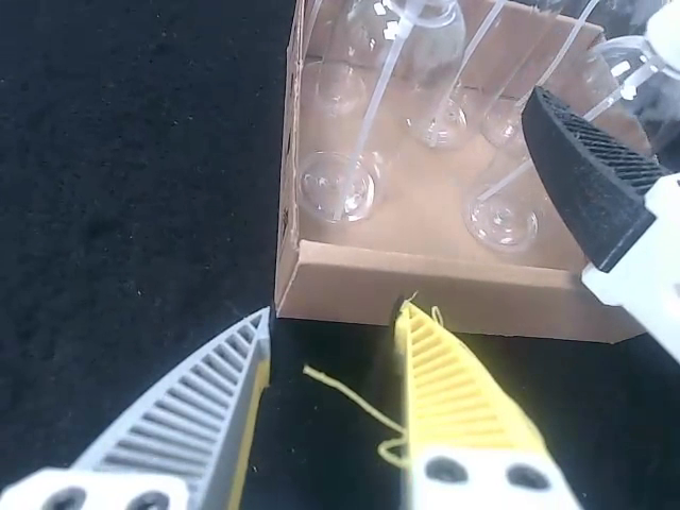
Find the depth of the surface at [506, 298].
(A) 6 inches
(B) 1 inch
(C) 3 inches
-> (A)
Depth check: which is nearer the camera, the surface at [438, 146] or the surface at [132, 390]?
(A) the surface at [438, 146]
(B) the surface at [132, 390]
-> (B)
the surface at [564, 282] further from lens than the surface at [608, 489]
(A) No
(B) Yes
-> (A)
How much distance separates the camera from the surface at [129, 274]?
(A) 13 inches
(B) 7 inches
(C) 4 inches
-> (B)
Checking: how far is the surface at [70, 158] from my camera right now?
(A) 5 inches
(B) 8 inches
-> (B)
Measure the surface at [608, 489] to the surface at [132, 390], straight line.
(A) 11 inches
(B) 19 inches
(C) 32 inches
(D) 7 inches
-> (D)
